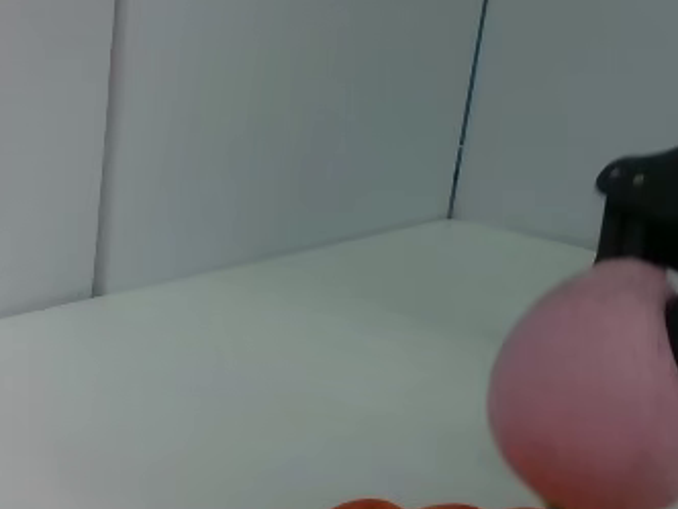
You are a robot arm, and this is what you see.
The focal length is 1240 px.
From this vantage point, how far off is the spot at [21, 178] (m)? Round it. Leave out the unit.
0.57
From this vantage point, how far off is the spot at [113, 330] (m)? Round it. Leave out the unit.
0.59
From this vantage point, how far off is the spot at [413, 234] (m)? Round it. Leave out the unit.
0.87
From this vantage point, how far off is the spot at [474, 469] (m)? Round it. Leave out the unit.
0.49
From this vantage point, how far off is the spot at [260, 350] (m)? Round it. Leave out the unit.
0.59
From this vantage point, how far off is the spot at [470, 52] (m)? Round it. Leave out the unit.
0.88
